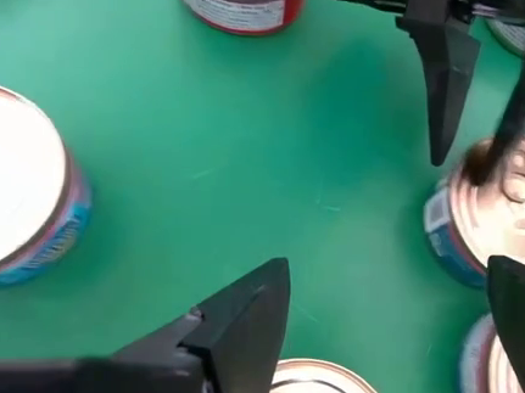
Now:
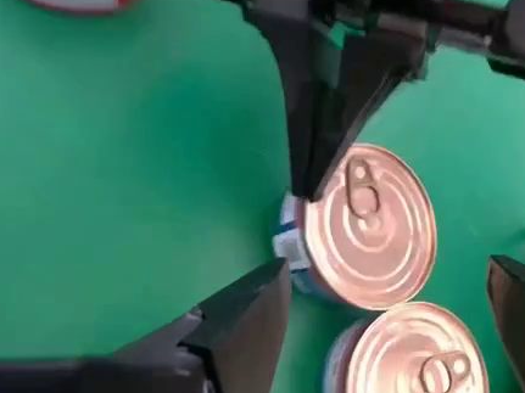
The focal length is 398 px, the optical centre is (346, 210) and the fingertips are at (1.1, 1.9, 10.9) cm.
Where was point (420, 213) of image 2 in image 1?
out of view
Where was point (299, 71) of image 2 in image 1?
[438, 64]
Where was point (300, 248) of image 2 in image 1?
[449, 225]
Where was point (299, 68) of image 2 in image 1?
[438, 62]
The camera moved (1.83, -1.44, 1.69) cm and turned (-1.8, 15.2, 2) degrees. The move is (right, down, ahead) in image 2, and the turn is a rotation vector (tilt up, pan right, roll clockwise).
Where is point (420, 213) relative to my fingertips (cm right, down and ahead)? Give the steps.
Same point in image 1: out of view, so can't triangulate
Depth ≈ 22.1 cm
Right of the camera = (x - centre x) × depth / focal length = (420 - 346) × 22.1 / 398 = 4.1 cm
Down from the camera = (y - centre y) × depth / focal length = (213 - 210) × 22.1 / 398 = 0.2 cm
From the fingertips = (right, down, depth) - fingertips = (4.1, 0.2, 22.1) - (1.1, 1.9, 10.9) = (3.0, -1.7, 11.2) cm
Between the fingers? no
